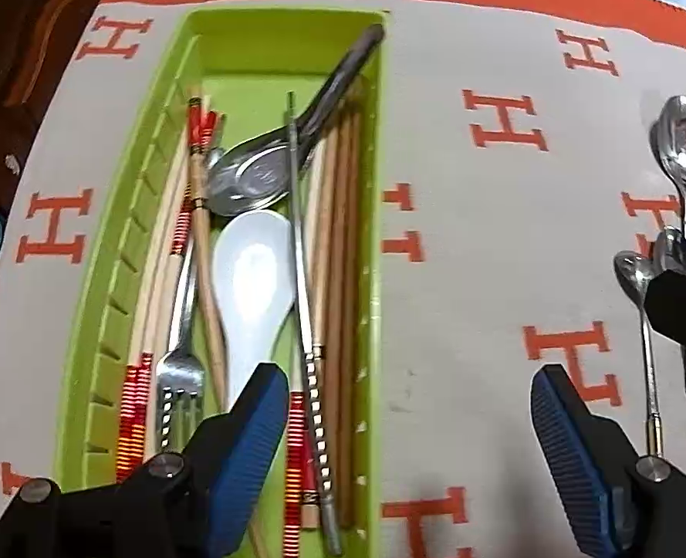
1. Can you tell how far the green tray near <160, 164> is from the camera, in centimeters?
Approx. 22.7 cm.
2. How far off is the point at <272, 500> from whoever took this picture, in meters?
Approx. 0.181 m.
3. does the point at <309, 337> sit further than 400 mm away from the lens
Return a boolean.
False
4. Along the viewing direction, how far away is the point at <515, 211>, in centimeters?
Approx. 24.0 cm.
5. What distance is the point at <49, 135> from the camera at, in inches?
Approx. 9.9 in.
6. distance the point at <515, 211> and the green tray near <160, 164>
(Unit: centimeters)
Approx. 18.9 cm.
